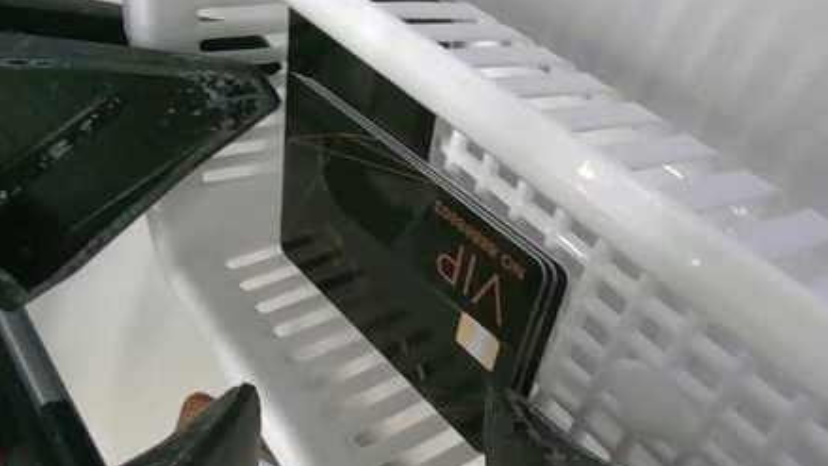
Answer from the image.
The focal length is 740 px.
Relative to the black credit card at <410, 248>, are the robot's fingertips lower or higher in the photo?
lower
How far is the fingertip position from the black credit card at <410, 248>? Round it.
approx. 3cm
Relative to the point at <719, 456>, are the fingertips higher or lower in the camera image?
higher
